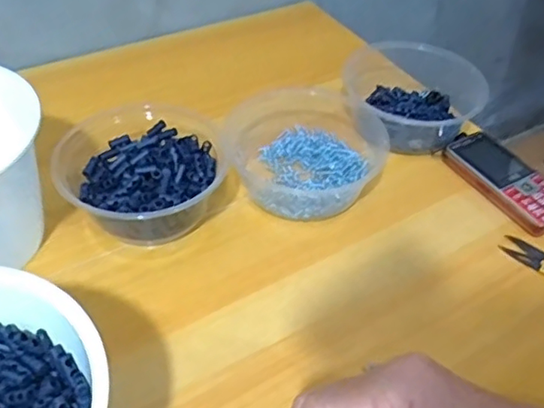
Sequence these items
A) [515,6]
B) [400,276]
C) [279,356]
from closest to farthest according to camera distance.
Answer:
[279,356]
[400,276]
[515,6]

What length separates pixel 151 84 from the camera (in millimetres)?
667

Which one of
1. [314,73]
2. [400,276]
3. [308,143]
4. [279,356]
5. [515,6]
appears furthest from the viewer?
[515,6]

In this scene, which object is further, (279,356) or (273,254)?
(273,254)

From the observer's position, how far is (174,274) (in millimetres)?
459

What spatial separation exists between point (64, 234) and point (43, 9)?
0.279 m

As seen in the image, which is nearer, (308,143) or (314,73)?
(308,143)

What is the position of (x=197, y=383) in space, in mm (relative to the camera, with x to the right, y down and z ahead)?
(-51, 123, 390)

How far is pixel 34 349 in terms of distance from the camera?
0.323m

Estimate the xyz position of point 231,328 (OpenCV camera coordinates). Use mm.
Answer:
(-30, 93, 423)

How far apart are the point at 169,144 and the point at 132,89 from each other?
0.182m

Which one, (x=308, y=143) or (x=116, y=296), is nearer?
(x=116, y=296)

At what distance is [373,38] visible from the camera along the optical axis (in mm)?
912

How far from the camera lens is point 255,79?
2.297 ft

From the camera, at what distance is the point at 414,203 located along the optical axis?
52.6 centimetres

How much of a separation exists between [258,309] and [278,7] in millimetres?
478

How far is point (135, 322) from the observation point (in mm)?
424

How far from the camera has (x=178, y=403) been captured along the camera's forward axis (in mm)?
380

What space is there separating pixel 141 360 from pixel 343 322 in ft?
0.500

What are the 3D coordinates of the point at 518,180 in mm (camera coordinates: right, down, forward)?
(231, -22, 526)

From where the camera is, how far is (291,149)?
0.561 metres

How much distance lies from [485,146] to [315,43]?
27.7cm

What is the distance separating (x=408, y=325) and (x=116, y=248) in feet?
0.802
